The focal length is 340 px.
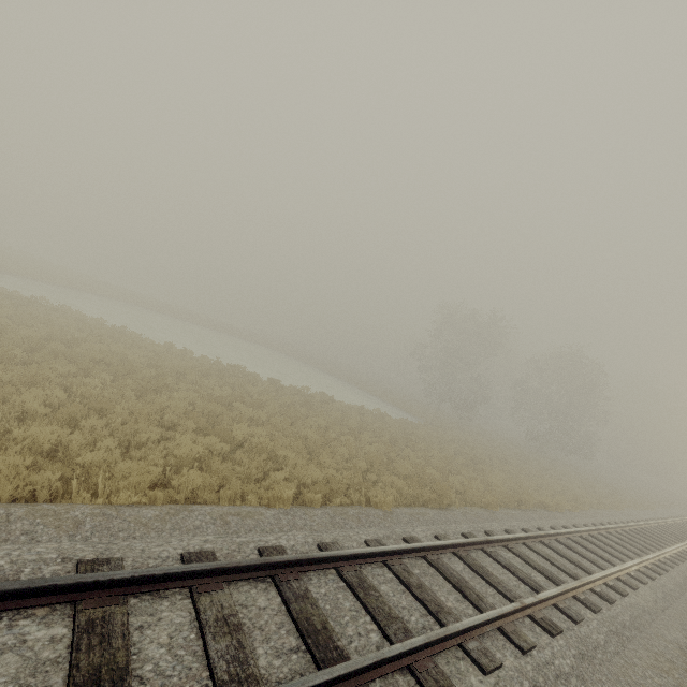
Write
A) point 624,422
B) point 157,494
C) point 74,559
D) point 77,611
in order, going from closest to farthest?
1. point 77,611
2. point 74,559
3. point 157,494
4. point 624,422

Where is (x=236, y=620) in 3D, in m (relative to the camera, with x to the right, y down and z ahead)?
(-1.15, 2.98, 3.69)

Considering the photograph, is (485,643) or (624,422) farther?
(624,422)

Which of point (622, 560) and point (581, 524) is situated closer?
point (622, 560)

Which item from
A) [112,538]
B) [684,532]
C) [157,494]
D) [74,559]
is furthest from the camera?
[684,532]

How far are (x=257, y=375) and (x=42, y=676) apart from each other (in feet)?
60.4

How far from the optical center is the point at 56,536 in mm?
4152

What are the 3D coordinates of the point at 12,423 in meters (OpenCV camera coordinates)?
(-6.34, 1.53, 6.58)

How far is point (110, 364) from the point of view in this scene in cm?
1273

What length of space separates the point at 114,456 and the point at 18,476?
4.61 feet

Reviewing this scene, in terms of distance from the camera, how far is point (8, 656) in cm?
271

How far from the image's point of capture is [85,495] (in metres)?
5.21

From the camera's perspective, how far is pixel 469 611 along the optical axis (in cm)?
544

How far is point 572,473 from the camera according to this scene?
32.0 m

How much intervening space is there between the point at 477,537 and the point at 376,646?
16.8 feet

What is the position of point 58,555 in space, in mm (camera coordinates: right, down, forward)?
(-3103, 2308, 3740)

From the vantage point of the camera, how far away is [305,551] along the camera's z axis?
538 centimetres

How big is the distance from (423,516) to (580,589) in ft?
11.5

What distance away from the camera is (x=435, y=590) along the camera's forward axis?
5.63 m

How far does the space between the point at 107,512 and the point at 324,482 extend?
17.3ft

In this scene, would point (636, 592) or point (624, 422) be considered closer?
point (636, 592)

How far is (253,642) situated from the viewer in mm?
3586

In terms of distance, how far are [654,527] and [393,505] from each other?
18259 millimetres
